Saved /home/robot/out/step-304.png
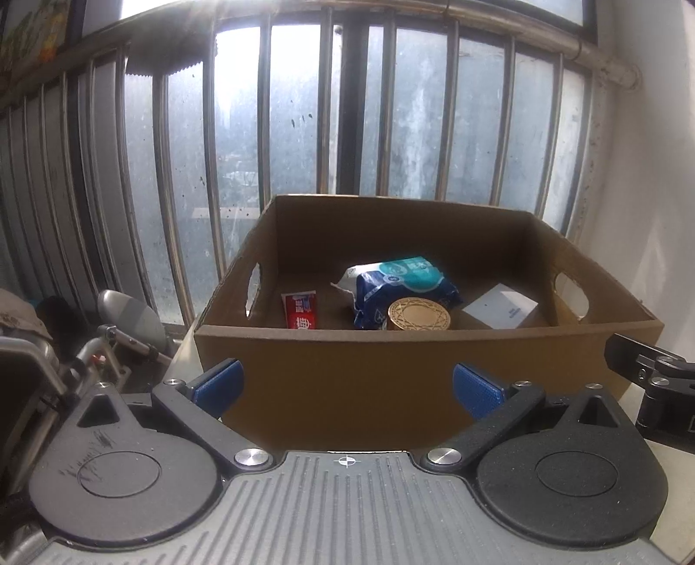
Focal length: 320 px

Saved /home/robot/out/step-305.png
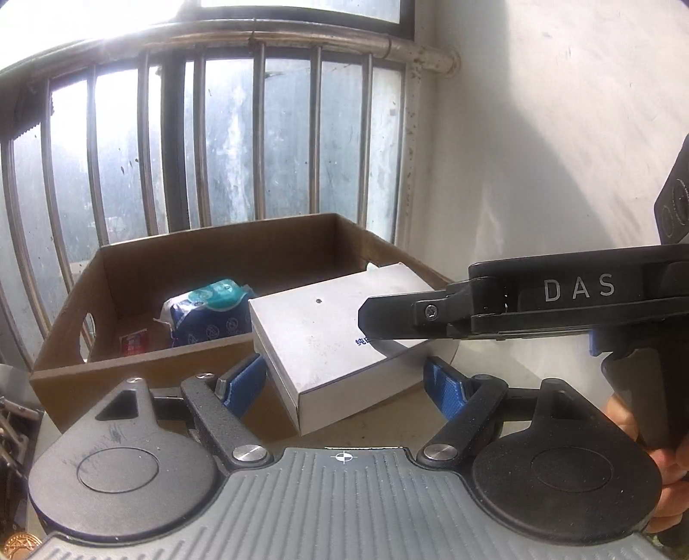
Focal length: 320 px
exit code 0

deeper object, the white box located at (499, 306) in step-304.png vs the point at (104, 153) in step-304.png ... the point at (104, 153) in step-304.png
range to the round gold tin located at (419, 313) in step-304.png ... 11 inches
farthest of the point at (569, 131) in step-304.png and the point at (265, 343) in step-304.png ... the point at (569, 131) in step-304.png
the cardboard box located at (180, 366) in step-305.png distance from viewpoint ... 7 inches
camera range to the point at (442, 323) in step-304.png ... 11 inches
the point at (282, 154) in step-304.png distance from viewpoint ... 25 inches
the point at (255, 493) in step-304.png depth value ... 2 inches
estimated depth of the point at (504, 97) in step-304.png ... 22 inches
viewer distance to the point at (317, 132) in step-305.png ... 27 inches
